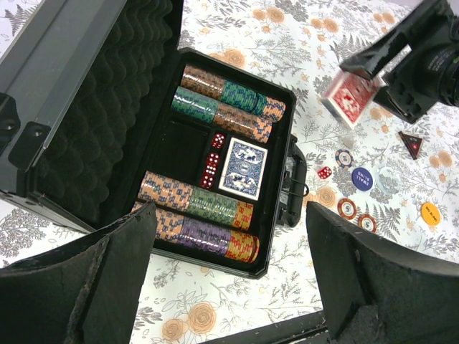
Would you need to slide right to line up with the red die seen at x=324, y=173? Yes
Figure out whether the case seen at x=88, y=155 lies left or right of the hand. left
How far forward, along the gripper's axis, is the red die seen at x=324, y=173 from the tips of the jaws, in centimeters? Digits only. 25.6
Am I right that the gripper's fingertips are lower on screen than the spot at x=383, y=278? No
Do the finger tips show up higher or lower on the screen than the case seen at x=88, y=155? Lower
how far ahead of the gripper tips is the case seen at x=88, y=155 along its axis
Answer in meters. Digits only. 0.094
